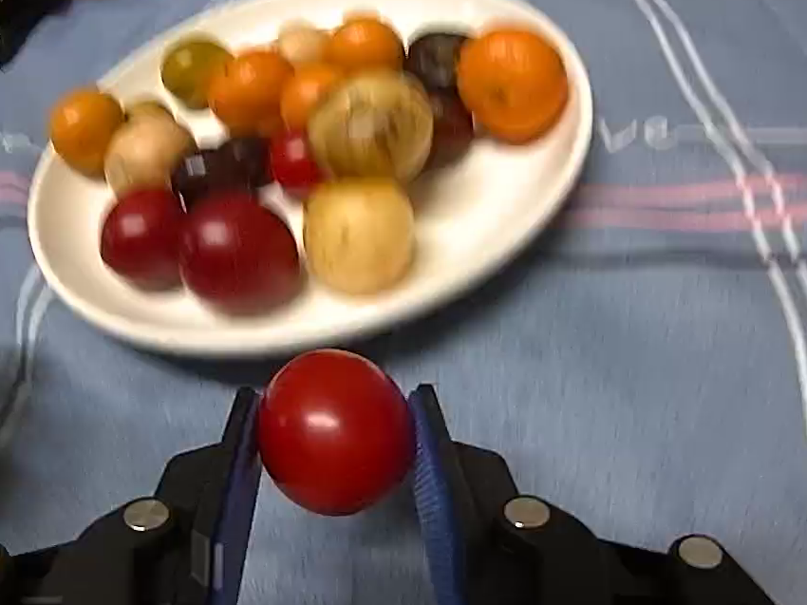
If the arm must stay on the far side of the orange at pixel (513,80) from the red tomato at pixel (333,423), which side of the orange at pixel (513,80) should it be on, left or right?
right
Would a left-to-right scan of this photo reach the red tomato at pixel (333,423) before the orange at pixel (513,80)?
yes
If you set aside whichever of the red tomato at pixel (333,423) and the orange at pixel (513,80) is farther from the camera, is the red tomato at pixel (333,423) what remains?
yes
